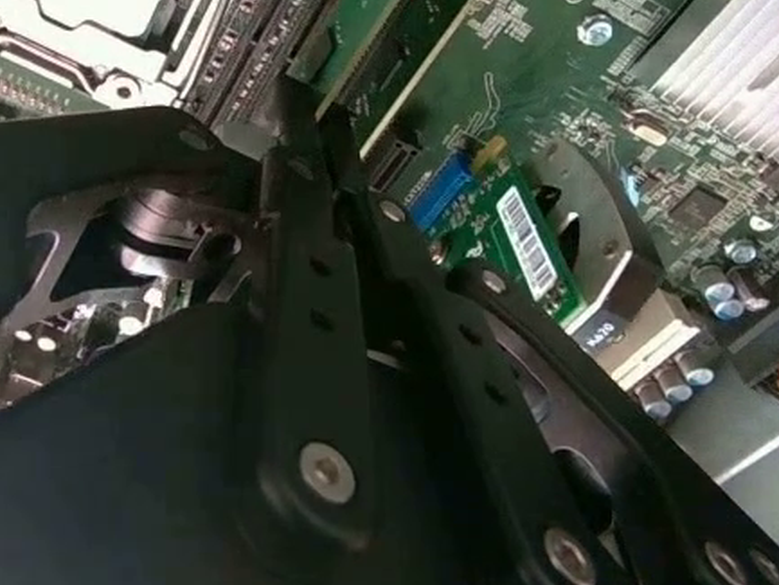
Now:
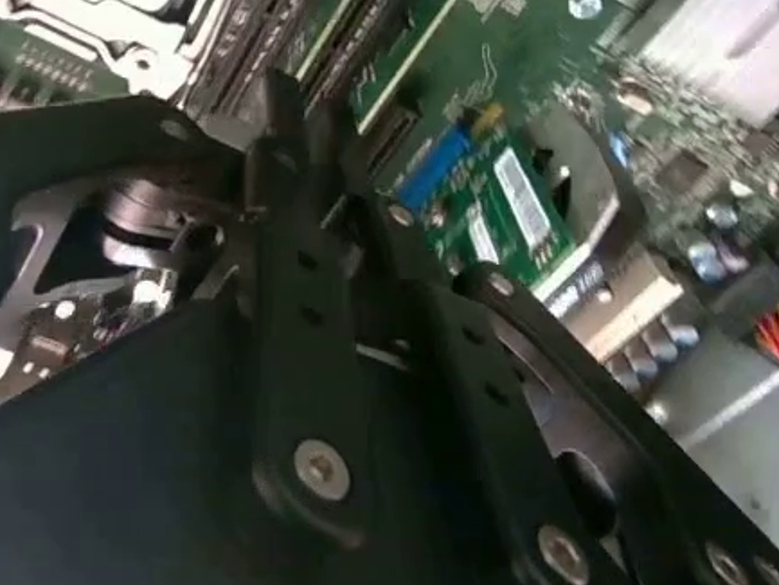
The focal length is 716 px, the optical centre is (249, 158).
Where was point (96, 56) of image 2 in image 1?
[75, 83]
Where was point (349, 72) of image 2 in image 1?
[342, 103]
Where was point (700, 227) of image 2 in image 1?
[717, 263]
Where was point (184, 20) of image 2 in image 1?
[166, 47]
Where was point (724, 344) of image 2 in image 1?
[742, 387]
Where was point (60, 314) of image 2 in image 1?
[42, 345]
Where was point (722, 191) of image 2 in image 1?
[741, 226]
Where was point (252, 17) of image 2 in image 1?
[239, 43]
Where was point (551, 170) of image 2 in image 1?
[557, 211]
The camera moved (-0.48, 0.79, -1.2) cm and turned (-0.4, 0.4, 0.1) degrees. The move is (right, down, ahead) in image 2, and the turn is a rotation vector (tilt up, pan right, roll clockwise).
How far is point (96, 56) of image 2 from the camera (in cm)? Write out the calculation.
Match in image 1: (75, 83)
Lens distortion: small
Corrected for the turn = (75, 83) rotated by (0.4, -0.4, -0.1) degrees = (69, 78)
Shift in x = 69 - 96 = -27 px
Pixels from centre = 69 - 249 = -180 px
Depth = (focal length * move right - pixels from centre * move ahead) / shift = (716 * (-0.48) - (-180) * (-1.2)) / (-27) = (-343.68 - 216) / (-27) = -559.68 / (-27) = 20.7 cm
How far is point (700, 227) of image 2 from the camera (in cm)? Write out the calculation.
Match in image 1: (717, 263)
Lens distortion: small
Corrected for the turn = (717, 263) rotated by (0.4, -0.4, -0.1) degrees = (710, 257)
Shift in y = 257 - 227 = 30 px
Pixels from centre = 257 - 158 = 99 px
Depth = (focal length * move down - pixels from centre * move ahead) / shift = (716 * 0.79 - 99 * (-1.2)) / 30 = (565.64 - (-118.8)) / 30 = 684.44 / 30 = 22.8 cm
